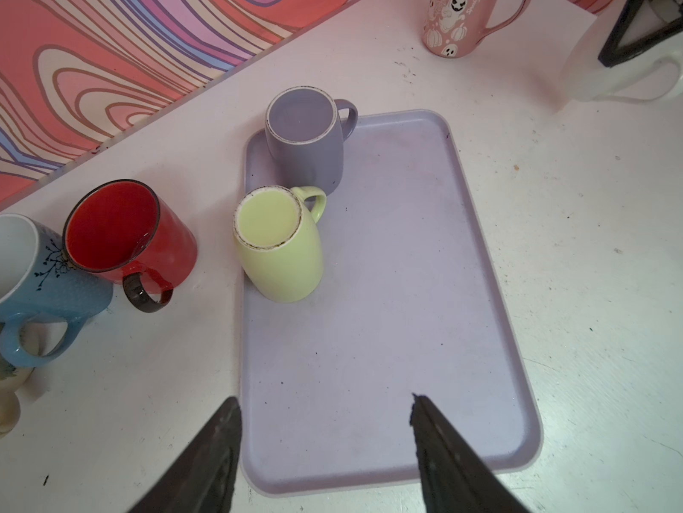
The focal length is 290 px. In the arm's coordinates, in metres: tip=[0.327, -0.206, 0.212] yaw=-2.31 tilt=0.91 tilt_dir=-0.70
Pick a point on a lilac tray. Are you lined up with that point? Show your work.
Lilac tray: pixel (402, 326)
Going straight down, the gripper lands at: (334, 404)
Offset right in the picture ~ 0.072 m
Offset up in the picture ~ 0.067 m
Picture right, in the arm's axes = (cos(yaw), sin(yaw)) = (cos(-2.31), sin(-2.31)) = (-0.674, -0.739)
Picture up, in the arm's axes = (-sin(yaw), cos(yaw)) = (0.739, -0.674)
Move = offset right * picture right + offset up * picture up = 0.072 * (-0.674, -0.739) + 0.067 * (0.739, -0.674) = (0.001, -0.098) m
New position = tip + move = (0.327, -0.206) + (0.001, -0.098) = (0.328, -0.304) m
Distance to move = sqrt(0.001**2 + (-0.098)**2) = 0.098 m
Lined up (within 0.02 m)? 0.098 >= 0.02, so no
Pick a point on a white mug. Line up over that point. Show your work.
White mug: pixel (590, 81)
Going straight down, the gripper lands at: (334, 404)
Offset right in the picture ~ 0.286 m
Offset up in the picture ~ 0.296 m
Picture right, in the arm's axes = (cos(yaw), sin(yaw)) = (cos(-2.31), sin(-2.31)) = (-0.674, -0.739)
Picture up, in the arm's axes = (-sin(yaw), cos(yaw)) = (0.739, -0.674)
Move = offset right * picture right + offset up * picture up = 0.286 * (-0.674, -0.739) + 0.296 * (0.739, -0.674) = (0.026, -0.411) m
New position = tip + move = (0.327, -0.206) + (0.026, -0.411) = (0.353, -0.617) m
Distance to move = sqrt(0.026**2 + (-0.411)**2) = 0.412 m
Lined up before the move (within 0.02 m)? 0.412 >= 0.02, so no
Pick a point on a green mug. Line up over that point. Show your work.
Green mug: pixel (274, 223)
Going straight down, the gripper lands at: (334, 404)
Offset right in the picture ~ -0.045 m
Offset up in the picture ~ 0.125 m
Picture right, in the arm's axes = (cos(yaw), sin(yaw)) = (cos(-2.31), sin(-2.31)) = (-0.674, -0.739)
Picture up, in the arm's axes = (-sin(yaw), cos(yaw)) = (0.739, -0.674)
Move = offset right * picture right + offset up * picture up = -0.045 * (-0.674, -0.739) + 0.125 * (0.739, -0.674) = (0.123, -0.051) m
New position = tip + move = (0.327, -0.206) + (0.123, -0.051) = (0.450, -0.257) m
Distance to move = sqrt(0.123**2 + (-0.051)**2) = 0.133 m
Lined up before the move (within 0.02 m)? 0.133 >= 0.02, so no
